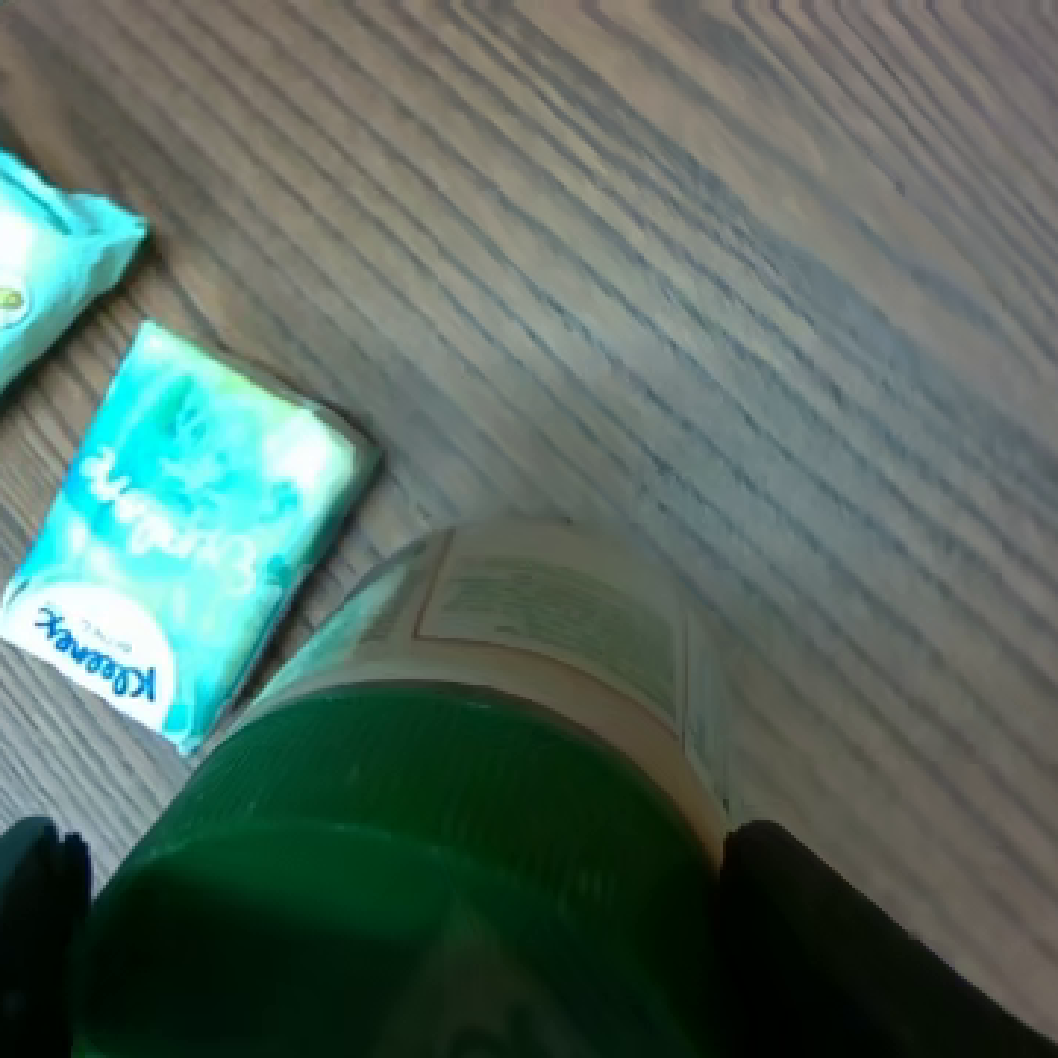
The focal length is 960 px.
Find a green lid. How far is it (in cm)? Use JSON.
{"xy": [415, 880], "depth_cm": 7.4}
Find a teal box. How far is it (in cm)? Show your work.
Location: (218, 471)
Opposite edges: (89, 689), (267, 381)
Apparent size = √((267 - 89)² + (689 - 381)²) = 356 px
Physical size ≈ 7.2 cm
Depth = focal length × physical size / apparent size = 960 × 7.2 / 356 = 19.4 cm
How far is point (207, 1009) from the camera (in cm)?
7.9
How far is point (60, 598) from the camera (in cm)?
19.1
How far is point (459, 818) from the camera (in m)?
0.08
